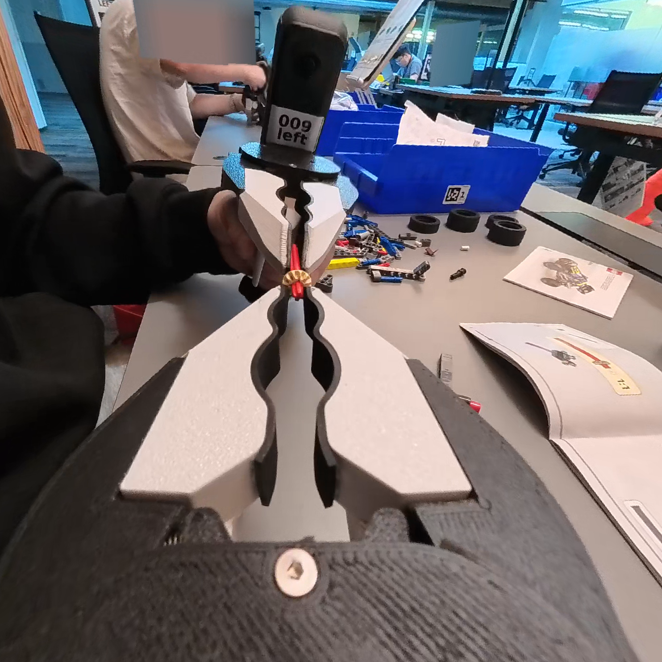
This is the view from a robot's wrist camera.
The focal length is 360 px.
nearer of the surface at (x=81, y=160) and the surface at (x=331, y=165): The surface at (x=331, y=165).
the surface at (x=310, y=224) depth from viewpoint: 18 centimeters.
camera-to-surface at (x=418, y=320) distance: 34 centimeters.
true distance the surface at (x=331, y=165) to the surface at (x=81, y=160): 392 centimeters.
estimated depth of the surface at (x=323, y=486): 8 centimeters.
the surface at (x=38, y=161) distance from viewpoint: 32 centimeters.
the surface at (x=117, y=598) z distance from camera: 5 centimeters.
